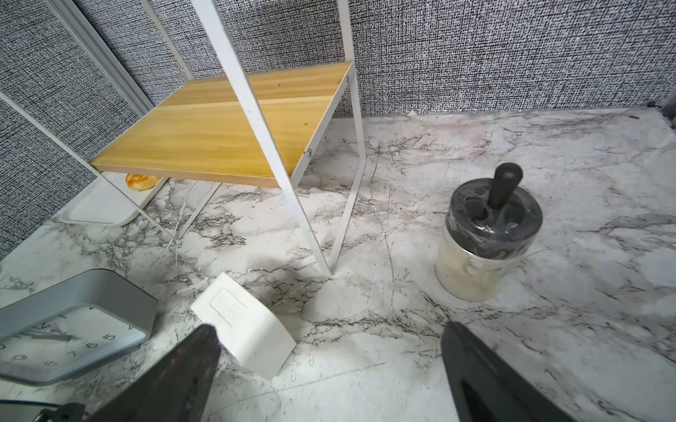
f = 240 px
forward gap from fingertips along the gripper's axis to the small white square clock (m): 0.115
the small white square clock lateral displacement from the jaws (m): left 0.278
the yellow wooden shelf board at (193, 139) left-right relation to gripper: left
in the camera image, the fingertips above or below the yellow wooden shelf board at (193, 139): below
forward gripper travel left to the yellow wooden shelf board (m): 0.204
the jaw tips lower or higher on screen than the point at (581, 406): higher
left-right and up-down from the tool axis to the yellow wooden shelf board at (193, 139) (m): left 0.155 and up 0.030
